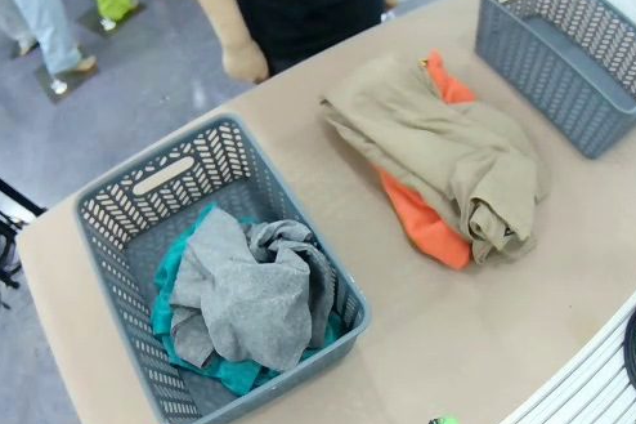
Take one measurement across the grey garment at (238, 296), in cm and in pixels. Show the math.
True size ≈ 17.4 cm
Opposite edges: (177, 278), (326, 322)
Apparent size = √((326 - 177)² + (322 - 278)²) = 155 px
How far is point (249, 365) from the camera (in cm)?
50.8
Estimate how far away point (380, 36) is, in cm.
70.9
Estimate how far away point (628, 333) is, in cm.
62.9
